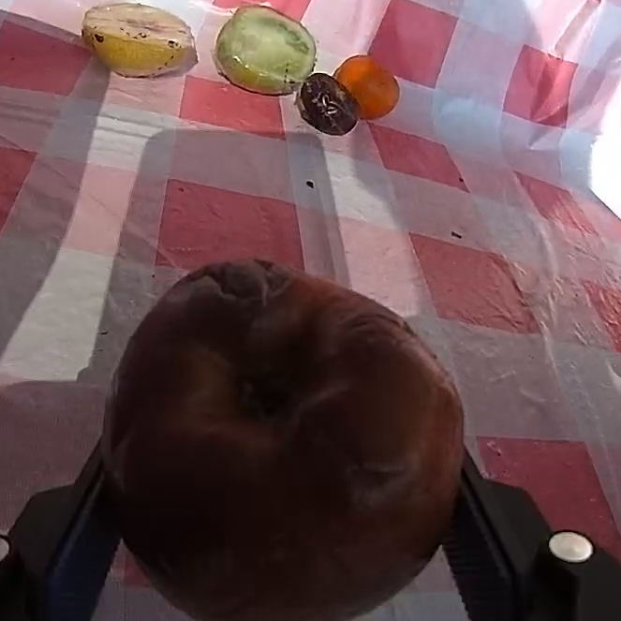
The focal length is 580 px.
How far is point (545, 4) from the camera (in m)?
0.347
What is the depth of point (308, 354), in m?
0.084
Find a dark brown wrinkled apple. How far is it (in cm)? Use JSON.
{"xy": [286, 455], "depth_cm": 7.5}
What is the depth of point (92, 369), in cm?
16.0
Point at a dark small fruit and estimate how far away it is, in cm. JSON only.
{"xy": [330, 104], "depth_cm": 29.9}
